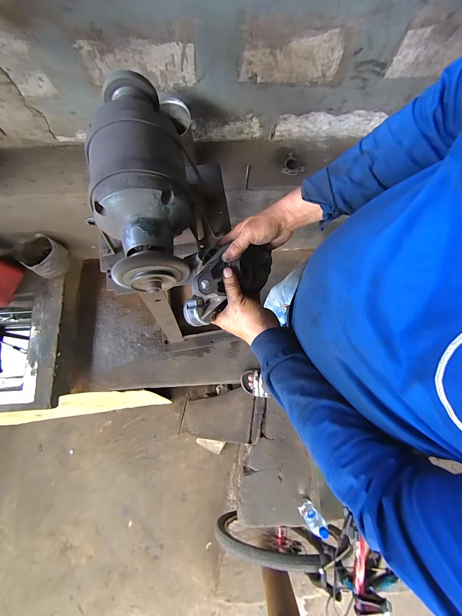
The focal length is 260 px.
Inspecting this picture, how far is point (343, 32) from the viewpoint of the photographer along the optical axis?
655mm

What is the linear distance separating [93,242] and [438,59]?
141.4cm

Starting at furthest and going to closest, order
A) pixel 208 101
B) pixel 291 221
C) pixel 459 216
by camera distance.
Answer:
pixel 208 101 → pixel 291 221 → pixel 459 216

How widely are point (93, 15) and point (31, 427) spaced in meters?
2.250

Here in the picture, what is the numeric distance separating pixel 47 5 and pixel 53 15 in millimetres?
18

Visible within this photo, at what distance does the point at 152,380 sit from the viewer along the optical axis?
4.189 ft

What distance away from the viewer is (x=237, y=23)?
0.638m

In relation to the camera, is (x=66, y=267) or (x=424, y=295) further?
(x=66, y=267)

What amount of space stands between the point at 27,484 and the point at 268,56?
2566 mm

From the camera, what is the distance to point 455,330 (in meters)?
0.161

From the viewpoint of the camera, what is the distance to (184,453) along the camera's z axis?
1923 mm

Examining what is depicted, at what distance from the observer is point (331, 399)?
32.2 cm

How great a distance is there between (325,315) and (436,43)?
927 millimetres

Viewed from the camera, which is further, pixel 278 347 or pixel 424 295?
pixel 278 347

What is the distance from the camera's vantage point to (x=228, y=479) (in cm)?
182.6

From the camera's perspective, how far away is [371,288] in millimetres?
232

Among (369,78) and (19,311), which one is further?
(19,311)

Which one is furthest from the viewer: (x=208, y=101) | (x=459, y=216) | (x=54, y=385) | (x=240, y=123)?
(x=54, y=385)

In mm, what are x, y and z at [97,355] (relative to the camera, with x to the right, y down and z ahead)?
(-660, 234, 1298)

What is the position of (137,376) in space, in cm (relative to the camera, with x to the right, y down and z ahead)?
(-45.7, 33.3, 127.6)

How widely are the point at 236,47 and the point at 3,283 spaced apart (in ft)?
3.964

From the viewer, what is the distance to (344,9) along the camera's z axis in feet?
2.014

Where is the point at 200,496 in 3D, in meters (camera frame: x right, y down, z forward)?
(-0.209, 1.301, 1.814)
